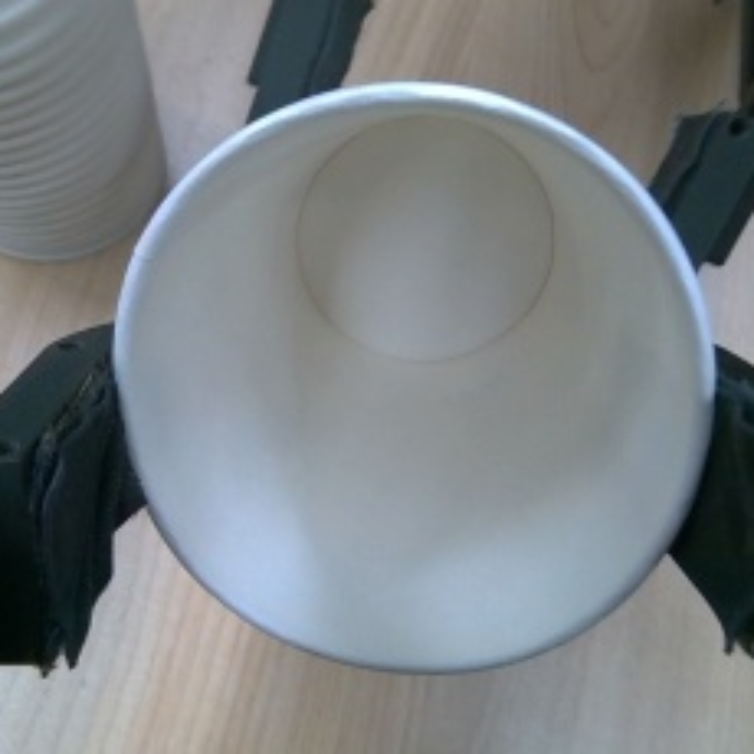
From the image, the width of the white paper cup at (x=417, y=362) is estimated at 68 mm.
